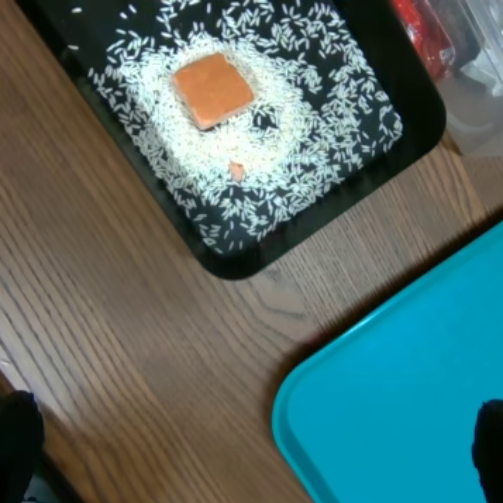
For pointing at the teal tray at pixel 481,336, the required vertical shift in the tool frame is down.
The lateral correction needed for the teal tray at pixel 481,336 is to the right.
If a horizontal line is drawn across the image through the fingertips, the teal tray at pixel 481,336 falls above it.
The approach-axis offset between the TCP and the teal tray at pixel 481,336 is 224 mm.
